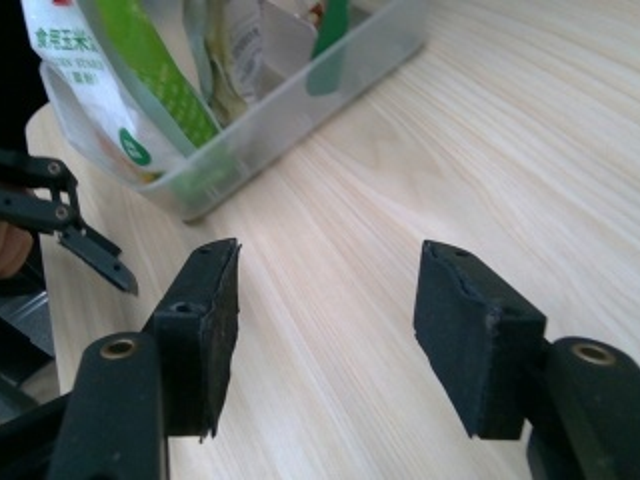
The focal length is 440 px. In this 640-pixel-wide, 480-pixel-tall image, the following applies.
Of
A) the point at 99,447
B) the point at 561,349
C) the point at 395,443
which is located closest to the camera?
the point at 99,447

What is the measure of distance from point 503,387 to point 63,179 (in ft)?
0.669

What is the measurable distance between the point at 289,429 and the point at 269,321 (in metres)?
0.057

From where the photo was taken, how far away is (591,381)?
0.207ft

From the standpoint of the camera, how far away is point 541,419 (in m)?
0.070

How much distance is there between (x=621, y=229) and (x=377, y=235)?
109 millimetres

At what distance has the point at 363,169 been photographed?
26.8 cm

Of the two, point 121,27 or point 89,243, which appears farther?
point 121,27

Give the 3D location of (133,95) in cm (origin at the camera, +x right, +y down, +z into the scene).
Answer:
(-9.9, -7.7, 22.2)

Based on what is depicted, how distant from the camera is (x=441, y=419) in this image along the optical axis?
0.185 metres

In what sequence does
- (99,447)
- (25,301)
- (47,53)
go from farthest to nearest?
(25,301), (47,53), (99,447)

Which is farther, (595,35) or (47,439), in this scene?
(595,35)

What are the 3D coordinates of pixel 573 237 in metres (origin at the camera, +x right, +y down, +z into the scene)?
(0.115, -0.001, 0.207)

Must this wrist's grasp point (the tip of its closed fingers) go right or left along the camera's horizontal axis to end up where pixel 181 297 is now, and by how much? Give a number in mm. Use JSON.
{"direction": "left", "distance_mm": 24}

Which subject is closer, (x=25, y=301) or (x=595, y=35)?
(x=595, y=35)

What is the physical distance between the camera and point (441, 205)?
0.780 ft

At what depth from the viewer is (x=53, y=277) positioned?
0.311 m

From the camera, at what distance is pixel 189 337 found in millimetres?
69

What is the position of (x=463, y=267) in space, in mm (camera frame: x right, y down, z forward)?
(29, 5, 90)

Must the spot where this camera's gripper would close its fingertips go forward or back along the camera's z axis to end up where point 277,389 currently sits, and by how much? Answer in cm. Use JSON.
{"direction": "forward", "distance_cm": 10.1}

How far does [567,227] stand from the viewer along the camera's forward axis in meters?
0.210

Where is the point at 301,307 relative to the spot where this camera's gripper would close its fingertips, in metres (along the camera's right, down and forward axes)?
(-0.010, 0.029, 0.120)

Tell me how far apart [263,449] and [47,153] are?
0.366 metres

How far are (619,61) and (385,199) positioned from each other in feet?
0.477

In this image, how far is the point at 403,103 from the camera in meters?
0.285

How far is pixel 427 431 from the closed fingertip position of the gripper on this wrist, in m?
0.111

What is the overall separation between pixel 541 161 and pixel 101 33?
238 millimetres
